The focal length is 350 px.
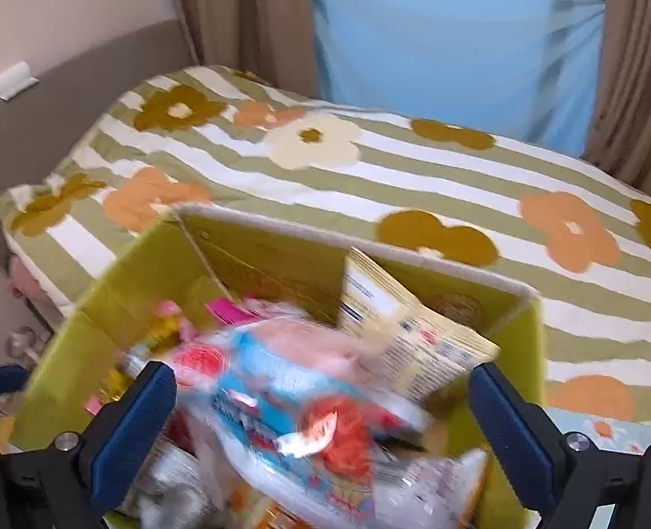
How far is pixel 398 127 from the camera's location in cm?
97.2

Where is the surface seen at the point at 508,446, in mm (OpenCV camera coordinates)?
(52, 51, 79)

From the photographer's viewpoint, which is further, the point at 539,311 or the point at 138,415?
the point at 539,311

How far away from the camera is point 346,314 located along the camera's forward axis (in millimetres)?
226

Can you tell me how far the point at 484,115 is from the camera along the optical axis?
3.853ft

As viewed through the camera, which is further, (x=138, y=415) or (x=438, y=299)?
(x=438, y=299)

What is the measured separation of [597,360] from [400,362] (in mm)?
522

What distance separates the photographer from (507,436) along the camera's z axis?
81mm

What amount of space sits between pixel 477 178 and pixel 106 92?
48.87 inches

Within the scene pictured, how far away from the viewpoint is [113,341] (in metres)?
0.254

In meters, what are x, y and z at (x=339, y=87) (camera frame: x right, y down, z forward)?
(0.060, -0.737, 1.334)

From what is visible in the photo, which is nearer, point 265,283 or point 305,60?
point 265,283

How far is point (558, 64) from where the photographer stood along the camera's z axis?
0.904m

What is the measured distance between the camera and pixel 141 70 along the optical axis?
1052 mm

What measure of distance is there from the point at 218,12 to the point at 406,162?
988 millimetres

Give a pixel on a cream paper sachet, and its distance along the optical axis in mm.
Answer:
(404, 327), 207 mm

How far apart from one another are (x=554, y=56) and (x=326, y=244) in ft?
4.189

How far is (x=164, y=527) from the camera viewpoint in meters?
0.151
